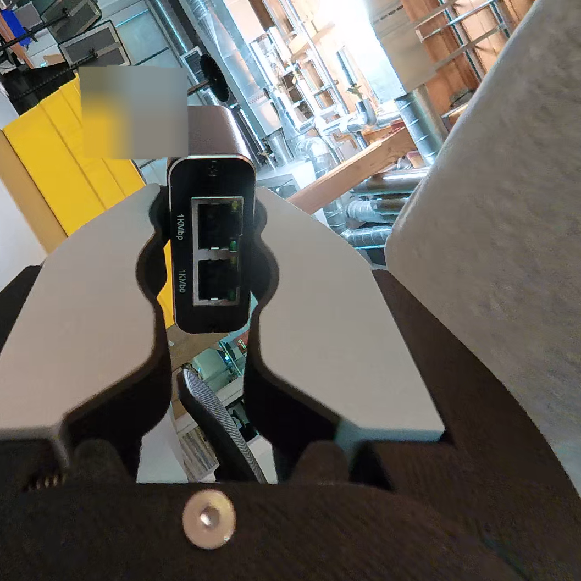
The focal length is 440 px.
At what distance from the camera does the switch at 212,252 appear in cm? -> Approximately 12 centimetres
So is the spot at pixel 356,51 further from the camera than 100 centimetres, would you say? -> Yep
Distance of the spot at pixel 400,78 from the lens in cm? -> Approximately 273 centimetres
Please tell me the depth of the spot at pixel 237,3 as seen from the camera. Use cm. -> Approximately 442 centimetres
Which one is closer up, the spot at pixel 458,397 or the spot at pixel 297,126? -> The spot at pixel 458,397
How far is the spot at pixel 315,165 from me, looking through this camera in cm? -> Approximately 444 centimetres
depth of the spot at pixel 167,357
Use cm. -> Approximately 8 centimetres
